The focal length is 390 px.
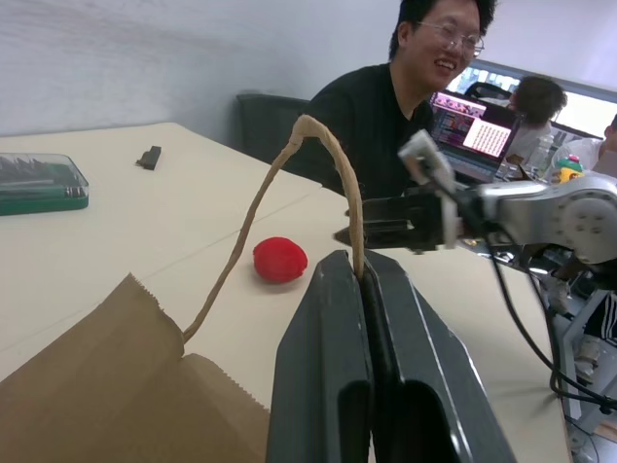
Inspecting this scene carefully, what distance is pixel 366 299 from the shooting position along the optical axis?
2.96 inches

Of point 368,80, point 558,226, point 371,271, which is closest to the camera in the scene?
point 371,271

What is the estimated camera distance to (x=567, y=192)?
0.311 m

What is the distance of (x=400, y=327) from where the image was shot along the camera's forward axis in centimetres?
6.4

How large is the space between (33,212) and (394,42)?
79.4 centimetres

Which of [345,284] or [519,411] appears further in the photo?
[519,411]

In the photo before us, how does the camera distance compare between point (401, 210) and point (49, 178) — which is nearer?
point (401, 210)

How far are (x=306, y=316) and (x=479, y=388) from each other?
31 millimetres

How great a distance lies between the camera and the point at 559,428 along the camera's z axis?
13.74 inches

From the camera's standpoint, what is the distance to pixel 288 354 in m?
0.065

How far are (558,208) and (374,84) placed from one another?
26.15 inches

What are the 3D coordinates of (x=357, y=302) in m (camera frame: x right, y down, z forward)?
(0.009, 0.013, 0.071)

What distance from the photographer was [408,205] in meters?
0.333

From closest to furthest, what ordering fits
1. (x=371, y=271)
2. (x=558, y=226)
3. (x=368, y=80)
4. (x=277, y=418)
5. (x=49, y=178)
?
1. (x=277, y=418)
2. (x=371, y=271)
3. (x=558, y=226)
4. (x=49, y=178)
5. (x=368, y=80)

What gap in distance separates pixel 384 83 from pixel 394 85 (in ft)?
0.075

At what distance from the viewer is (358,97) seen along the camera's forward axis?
883mm

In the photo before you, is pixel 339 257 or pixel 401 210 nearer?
pixel 339 257

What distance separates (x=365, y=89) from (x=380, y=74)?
2.19 inches

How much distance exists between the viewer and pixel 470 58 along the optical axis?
847mm

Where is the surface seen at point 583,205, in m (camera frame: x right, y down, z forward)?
(0.220, -0.021, 0.304)

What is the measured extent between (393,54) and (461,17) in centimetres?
15.7

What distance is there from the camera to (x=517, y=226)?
1.092ft

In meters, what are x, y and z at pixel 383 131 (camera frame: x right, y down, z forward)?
(0.177, -0.233, 0.900)
